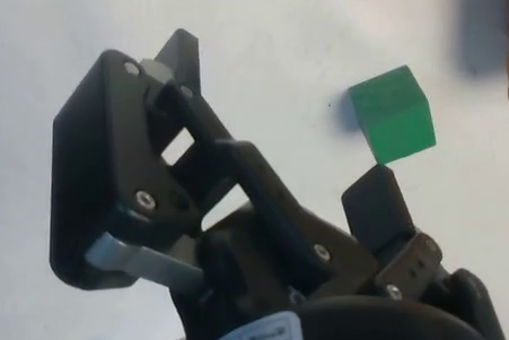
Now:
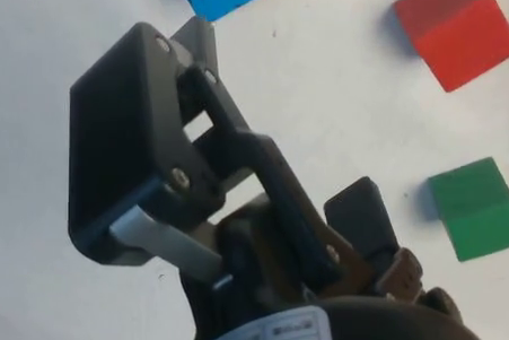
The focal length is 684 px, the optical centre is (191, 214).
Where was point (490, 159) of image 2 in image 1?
[405, 67]
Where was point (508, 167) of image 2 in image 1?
[422, 76]
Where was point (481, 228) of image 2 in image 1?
[398, 131]
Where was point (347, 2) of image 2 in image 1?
out of view
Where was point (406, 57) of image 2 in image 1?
out of view
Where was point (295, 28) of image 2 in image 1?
out of view
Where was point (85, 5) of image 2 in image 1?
out of view
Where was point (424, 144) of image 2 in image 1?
[347, 52]
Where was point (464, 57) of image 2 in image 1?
out of view
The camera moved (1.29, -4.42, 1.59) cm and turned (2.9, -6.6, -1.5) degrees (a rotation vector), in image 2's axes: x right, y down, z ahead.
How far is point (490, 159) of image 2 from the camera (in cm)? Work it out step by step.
Same point in image 1: (405, 67)
Lens distortion: small
Corrected for the turn = (405, 67) rotated by (-2.9, 6.6, 1.5) degrees = (496, 104)
Parallax in y = 104 − 159 = -55 px
Pixels from centre = 104 − 214 = -110 px
Depth = (focal length × move down − pixels from centre × move ahead) / parallax = (684 × (-4.42) − (-110) × 1.59) / (-55) = (-3023.28 − (-174.9)) / (-55) = -2848.38 / (-55) = 51.8 cm
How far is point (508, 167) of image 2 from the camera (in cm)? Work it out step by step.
Same point in image 1: (422, 76)
Lens distortion: small
Corrected for the turn = (422, 76) rotated by (-2.9, 6.6, 1.5) degrees = (515, 113)
Parallax in y = 113 − 167 = -54 px
Pixels from centre = 113 − 214 = -101 px
Depth = (focal length × move down − pixels from centre × move ahead) / parallax = (684 × (-4.42) − (-101) × 1.59) / (-54) = (-3023.28 − (-160.59)) / (-54) = -2862.69 / (-54) = 53.0 cm
